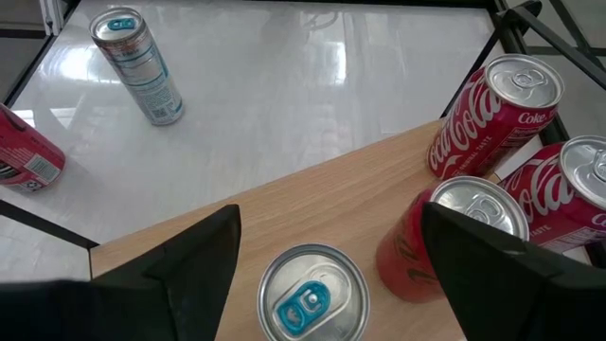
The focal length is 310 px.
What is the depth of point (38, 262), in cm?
32.2
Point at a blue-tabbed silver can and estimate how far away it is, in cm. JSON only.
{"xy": [120, 33], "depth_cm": 30.0}
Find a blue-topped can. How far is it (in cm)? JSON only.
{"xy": [314, 298], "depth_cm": 14.2}
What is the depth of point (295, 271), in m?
0.148
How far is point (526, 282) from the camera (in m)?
0.064
